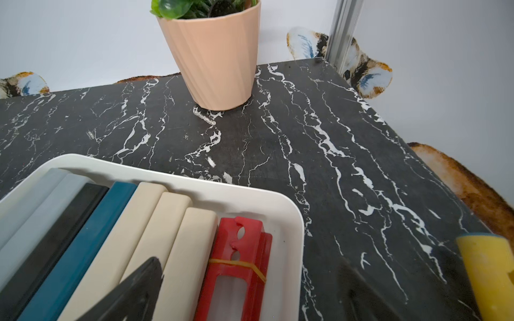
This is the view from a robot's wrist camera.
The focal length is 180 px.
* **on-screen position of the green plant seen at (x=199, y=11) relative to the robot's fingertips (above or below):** Above.
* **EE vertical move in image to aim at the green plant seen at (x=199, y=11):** Up.
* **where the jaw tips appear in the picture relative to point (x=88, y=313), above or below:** Above.
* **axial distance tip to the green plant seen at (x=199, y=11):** 0.197 metres.
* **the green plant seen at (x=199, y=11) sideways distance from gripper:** Left 0.062 metres.
